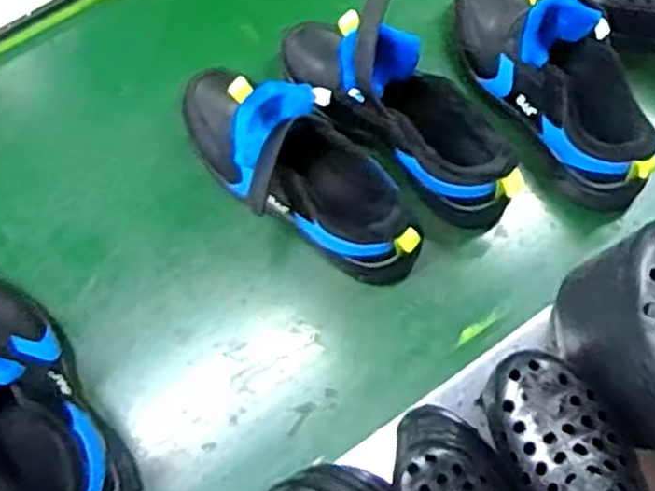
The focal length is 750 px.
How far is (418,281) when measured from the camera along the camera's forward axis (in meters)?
0.762

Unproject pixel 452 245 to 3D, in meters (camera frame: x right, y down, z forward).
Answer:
(0.129, 0.000, 0.762)

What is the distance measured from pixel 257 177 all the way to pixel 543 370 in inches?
11.29

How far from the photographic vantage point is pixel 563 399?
21.15 inches

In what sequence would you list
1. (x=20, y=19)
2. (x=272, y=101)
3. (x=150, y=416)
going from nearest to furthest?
(x=272, y=101), (x=150, y=416), (x=20, y=19)

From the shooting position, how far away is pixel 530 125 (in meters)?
0.747

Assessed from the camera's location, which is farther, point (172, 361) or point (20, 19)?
point (20, 19)

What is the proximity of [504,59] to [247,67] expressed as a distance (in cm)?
28.9

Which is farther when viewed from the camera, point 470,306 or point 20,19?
point 20,19

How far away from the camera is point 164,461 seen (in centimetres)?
71.7

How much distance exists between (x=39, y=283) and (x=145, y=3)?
326 mm

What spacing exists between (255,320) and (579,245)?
13.71 inches

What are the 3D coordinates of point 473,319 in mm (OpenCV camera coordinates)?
(145, 73, 734)

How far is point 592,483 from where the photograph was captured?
49.9 cm

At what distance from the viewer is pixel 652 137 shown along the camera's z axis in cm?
65.8

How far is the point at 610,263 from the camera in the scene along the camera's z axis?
0.568 m

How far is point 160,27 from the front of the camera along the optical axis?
83.9cm

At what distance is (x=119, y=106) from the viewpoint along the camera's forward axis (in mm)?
836

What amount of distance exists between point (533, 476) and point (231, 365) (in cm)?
31.6

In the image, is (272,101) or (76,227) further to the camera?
(76,227)

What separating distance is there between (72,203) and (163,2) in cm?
24.8

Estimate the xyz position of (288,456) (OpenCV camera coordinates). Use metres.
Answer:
(-0.036, 0.200, 0.718)

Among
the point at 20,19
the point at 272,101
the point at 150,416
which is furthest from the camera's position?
the point at 20,19
